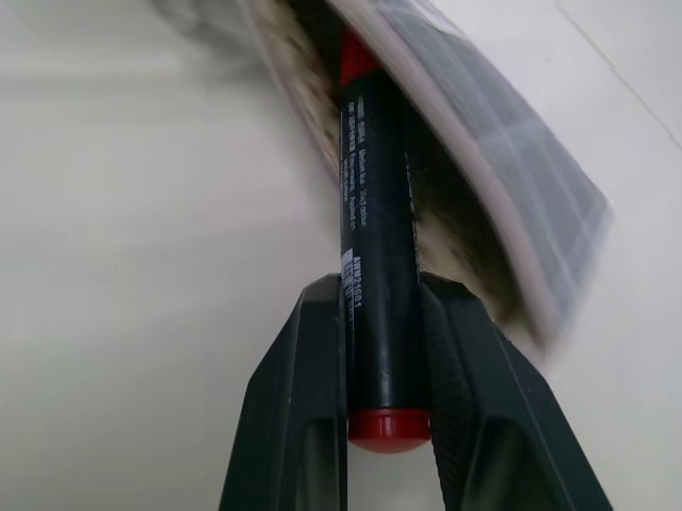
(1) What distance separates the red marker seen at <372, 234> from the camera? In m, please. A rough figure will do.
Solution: The red marker seen at <372, 234> sits about 0.09 meters away.
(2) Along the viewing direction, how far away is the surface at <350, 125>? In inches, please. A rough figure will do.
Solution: It's about 4 inches away.
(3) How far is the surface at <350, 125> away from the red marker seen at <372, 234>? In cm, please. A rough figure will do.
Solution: They're about 3 centimeters apart.
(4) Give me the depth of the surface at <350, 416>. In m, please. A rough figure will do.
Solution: Estimated at 0.08 meters.
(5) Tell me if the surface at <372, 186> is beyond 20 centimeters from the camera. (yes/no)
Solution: no
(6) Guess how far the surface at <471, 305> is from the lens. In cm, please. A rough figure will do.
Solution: It's roughly 8 centimeters from the lens.
